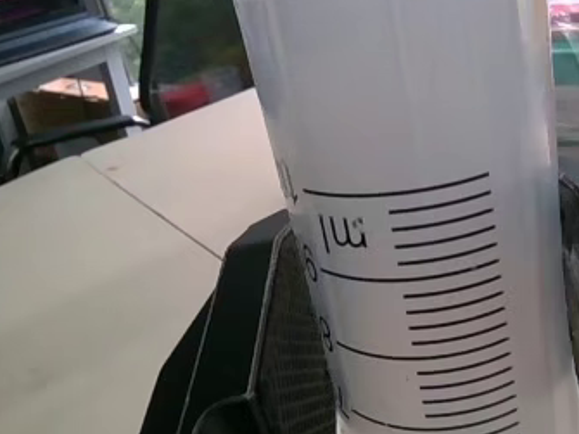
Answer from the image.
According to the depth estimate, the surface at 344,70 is 7.3 centimeters from the camera.
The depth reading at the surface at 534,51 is 7.5 centimeters.
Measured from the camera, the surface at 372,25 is 7.0 centimeters away.
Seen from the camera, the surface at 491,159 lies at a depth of 7.5 centimeters.
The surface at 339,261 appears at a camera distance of 8.4 centimeters.
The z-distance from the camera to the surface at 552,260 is 8.2 centimeters.
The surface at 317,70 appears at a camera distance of 7.5 centimeters.
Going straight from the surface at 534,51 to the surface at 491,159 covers 1.4 centimeters.
